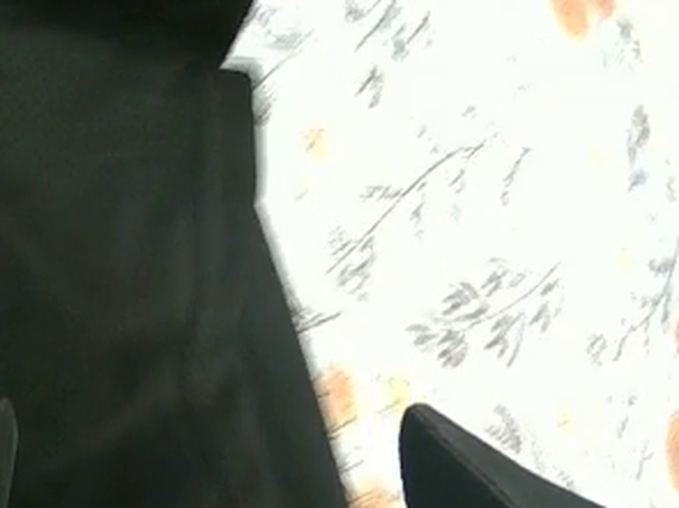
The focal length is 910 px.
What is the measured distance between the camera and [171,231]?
0.19 meters

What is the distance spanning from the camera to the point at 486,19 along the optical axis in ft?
1.12

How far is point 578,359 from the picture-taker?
0.35 metres

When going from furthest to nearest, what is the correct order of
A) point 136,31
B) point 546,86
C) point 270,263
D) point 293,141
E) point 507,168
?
point 546,86 > point 507,168 > point 293,141 > point 270,263 > point 136,31

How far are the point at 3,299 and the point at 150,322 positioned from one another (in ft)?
0.11

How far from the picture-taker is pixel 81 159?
0.592 ft

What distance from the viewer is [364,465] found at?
0.24 m

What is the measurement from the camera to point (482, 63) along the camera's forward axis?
1.092 ft

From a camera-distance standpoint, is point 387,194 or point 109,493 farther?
point 387,194

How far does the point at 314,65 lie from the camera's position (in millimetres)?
257

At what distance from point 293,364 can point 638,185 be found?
0.26 m

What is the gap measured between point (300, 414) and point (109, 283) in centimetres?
6.1

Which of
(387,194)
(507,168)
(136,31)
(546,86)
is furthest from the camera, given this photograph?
(546,86)

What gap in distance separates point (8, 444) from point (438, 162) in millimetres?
189

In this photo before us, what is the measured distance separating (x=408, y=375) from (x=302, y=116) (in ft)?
0.26

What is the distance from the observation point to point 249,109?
8.82 inches

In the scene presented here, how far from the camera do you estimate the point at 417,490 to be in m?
0.14

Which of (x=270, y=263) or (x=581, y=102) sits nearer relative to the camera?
(x=270, y=263)

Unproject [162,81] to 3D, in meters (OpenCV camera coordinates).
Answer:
(-0.040, -0.039, 0.202)

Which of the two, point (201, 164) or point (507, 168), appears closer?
point (201, 164)

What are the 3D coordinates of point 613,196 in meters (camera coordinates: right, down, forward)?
(0.113, -0.023, 0.399)

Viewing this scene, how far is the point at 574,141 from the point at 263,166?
0.613ft

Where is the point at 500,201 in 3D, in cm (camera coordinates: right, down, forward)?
(5.4, -1.8, 32.5)
